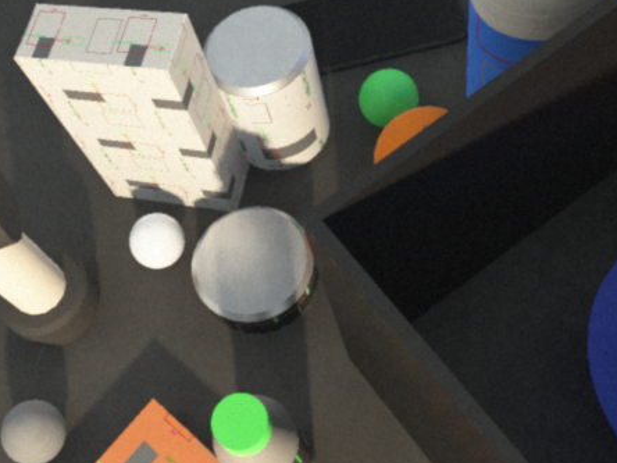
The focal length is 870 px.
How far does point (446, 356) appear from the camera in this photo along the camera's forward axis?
57.8cm

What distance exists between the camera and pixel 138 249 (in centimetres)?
60.8

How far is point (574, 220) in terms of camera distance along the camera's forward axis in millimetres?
605

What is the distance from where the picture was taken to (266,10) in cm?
58.3

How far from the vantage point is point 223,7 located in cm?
73.1

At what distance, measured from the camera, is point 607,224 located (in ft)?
1.970

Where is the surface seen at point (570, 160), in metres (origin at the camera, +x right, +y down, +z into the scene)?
(0.157, -0.043, 0.540)

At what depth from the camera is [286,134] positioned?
1.993ft

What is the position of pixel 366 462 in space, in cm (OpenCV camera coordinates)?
(3.6, 14.6, 56.0)

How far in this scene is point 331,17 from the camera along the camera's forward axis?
0.699 meters

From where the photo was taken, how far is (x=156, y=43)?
0.490 meters
